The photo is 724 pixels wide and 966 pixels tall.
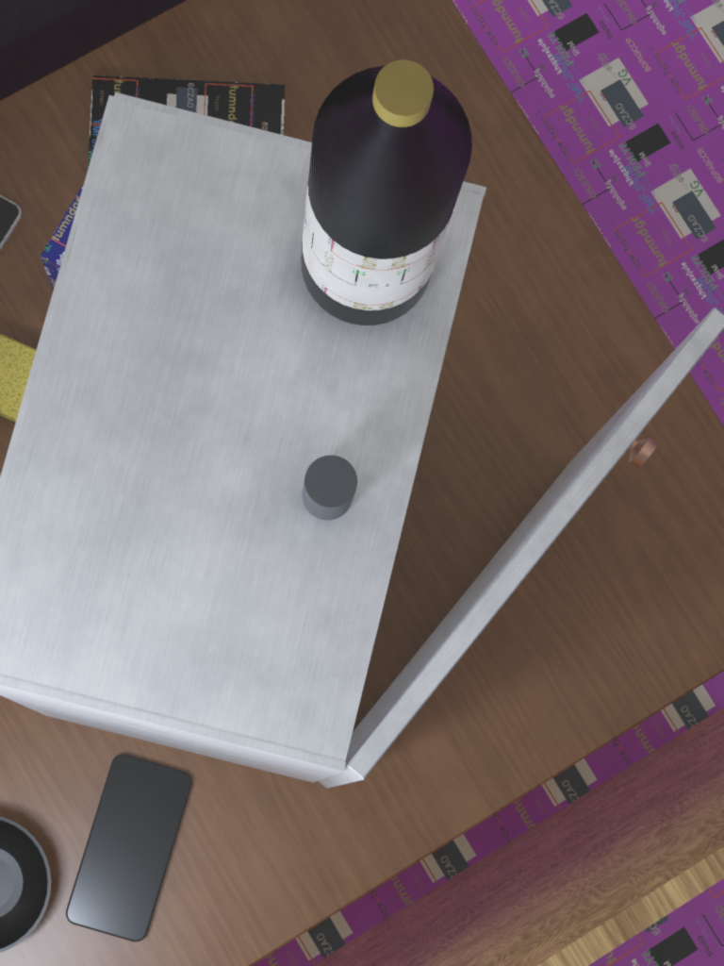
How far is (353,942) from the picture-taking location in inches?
92.71

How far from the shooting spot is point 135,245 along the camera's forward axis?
1.257 metres

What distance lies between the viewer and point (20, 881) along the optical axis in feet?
5.713

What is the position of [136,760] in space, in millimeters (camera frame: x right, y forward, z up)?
(-211, 1762, -259)

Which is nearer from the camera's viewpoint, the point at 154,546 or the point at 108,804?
the point at 154,546

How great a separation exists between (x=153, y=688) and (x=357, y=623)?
0.452ft

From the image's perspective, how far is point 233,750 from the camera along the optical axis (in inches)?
53.71

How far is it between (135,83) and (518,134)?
386mm

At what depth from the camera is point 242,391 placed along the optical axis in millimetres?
1244

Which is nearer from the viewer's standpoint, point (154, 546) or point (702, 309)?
point (154, 546)

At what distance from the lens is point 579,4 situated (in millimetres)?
2631

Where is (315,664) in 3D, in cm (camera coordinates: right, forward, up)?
(-3.0, 121.7, -11.7)

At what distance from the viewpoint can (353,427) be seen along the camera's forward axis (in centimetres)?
124.5

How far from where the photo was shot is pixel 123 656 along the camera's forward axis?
47.66 inches

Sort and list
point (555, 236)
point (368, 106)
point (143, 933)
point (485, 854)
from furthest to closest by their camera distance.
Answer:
point (485, 854) → point (555, 236) → point (143, 933) → point (368, 106)

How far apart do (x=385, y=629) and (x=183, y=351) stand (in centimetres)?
61.9

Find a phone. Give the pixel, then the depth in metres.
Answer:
(128, 848), 1.748 metres

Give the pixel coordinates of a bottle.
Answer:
(381, 191)

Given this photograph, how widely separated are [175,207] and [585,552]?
70.8cm
